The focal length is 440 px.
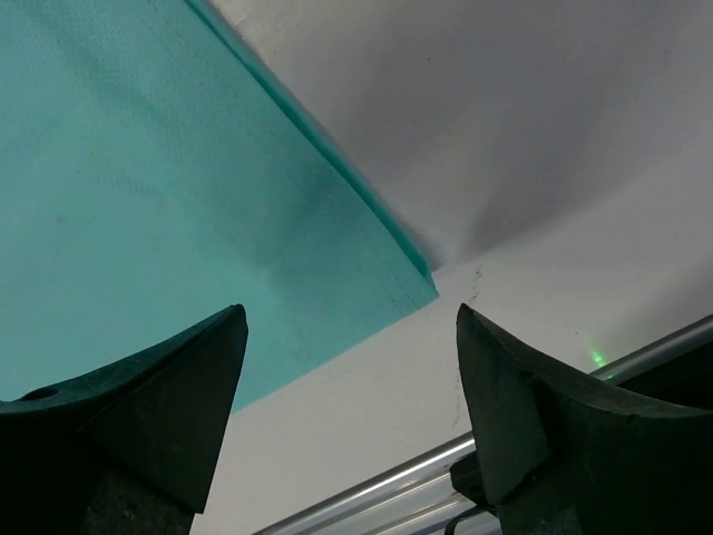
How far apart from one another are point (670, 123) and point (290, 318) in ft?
0.496

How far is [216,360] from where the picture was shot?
0.396 ft

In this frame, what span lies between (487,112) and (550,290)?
7.8 cm

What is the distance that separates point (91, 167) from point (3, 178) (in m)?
0.032

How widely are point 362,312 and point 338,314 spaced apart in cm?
1.0

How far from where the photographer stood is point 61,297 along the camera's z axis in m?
0.176

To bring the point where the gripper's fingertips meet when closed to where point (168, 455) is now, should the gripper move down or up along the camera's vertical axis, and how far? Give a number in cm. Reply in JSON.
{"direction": "down", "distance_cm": 2.2}

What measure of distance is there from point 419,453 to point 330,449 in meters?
0.049

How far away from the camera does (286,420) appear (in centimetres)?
22.2

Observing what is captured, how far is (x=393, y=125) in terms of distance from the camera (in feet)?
0.451

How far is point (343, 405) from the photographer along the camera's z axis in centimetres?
21.5

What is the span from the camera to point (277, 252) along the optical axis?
164mm

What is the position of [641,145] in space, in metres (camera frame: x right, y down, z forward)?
(0.090, -0.039, 0.141)

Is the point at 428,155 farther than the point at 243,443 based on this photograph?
No

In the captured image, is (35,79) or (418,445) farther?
(418,445)

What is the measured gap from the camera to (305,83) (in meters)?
0.130

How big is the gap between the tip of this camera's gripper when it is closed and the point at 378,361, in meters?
0.055

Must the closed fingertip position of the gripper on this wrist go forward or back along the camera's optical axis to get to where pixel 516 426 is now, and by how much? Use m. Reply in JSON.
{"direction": "back", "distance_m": 0.058}

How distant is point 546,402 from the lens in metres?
0.077

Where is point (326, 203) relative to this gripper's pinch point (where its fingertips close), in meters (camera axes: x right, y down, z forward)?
(-0.008, -0.040, 0.004)

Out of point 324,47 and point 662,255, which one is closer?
point 324,47

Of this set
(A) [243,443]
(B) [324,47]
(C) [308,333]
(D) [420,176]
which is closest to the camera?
(B) [324,47]

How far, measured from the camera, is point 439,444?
234 millimetres

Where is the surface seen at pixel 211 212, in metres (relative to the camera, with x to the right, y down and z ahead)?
(-0.055, -0.019, 0.154)

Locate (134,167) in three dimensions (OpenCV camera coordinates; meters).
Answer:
(-0.077, -0.033, 0.145)

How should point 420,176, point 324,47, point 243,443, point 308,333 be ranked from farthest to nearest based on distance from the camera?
point 243,443 → point 308,333 → point 420,176 → point 324,47

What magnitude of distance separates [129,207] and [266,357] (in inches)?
3.31
